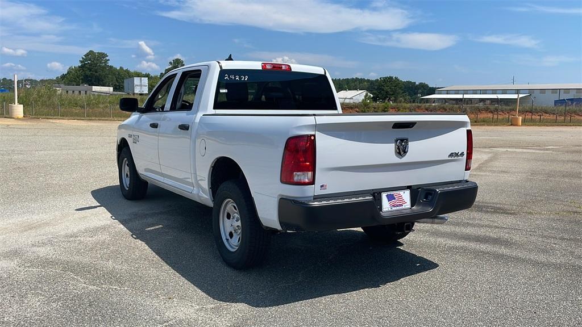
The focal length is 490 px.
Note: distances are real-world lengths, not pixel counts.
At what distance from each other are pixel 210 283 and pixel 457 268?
7.71 feet

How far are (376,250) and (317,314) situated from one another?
1789mm

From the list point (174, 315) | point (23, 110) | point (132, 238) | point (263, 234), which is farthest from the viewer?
point (23, 110)

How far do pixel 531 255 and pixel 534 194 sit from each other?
3.99 metres

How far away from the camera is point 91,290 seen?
407 cm

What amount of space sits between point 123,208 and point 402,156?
4472 millimetres

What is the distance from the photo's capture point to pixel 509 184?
9.73 metres

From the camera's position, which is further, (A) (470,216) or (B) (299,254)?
(A) (470,216)

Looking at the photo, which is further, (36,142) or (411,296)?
(36,142)

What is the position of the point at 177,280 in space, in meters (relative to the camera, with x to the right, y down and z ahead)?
(-1.00, 1.03, 4.34)

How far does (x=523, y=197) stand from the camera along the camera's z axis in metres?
8.44

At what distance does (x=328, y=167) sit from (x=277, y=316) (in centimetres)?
119

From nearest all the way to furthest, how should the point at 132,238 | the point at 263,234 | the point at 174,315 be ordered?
the point at 174,315
the point at 263,234
the point at 132,238

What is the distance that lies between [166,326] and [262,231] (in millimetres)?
1215

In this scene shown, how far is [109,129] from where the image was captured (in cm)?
2416

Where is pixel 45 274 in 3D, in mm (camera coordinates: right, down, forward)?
(-2194, 992, 4395)

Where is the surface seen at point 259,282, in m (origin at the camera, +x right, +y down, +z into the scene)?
(-0.28, 1.05, 4.33)

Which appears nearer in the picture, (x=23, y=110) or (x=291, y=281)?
(x=291, y=281)

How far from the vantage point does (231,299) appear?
3.96 m

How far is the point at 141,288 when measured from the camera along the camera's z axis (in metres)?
4.14

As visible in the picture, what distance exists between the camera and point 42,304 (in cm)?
378

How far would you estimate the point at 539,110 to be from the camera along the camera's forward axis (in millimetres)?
51500

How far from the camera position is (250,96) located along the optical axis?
5.72 metres
